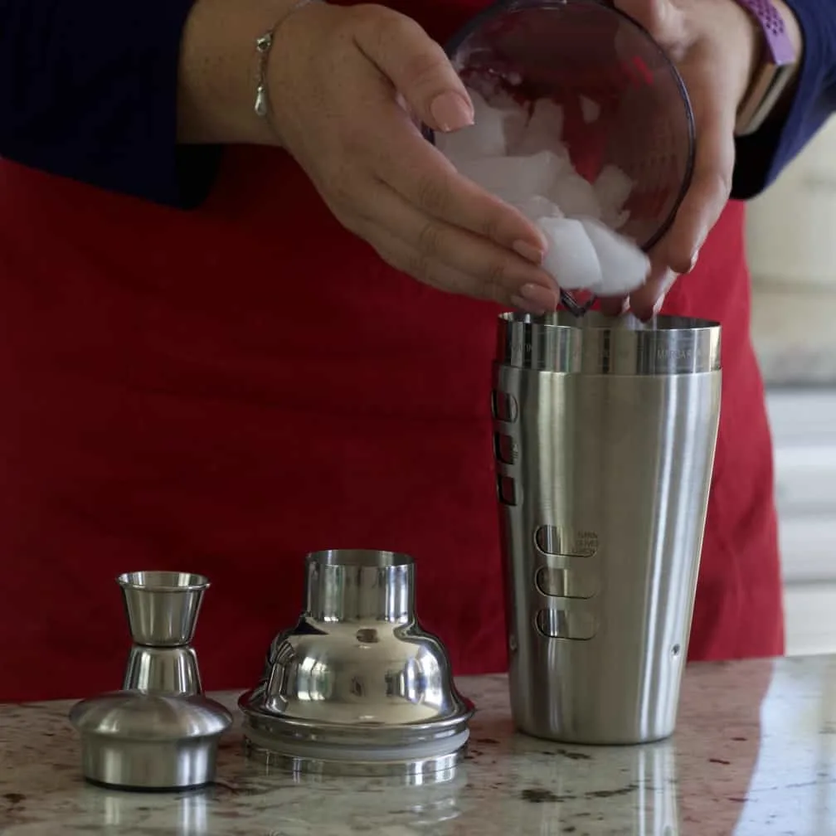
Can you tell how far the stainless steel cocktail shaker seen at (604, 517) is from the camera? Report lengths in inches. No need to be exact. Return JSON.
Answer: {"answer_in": 40}
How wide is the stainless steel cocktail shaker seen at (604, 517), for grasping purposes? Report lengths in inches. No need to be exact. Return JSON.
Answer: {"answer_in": 3}
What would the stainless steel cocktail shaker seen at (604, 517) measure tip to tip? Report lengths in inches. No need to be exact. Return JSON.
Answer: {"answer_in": 7}
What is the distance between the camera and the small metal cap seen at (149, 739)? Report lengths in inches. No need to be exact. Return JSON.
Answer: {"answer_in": 37}
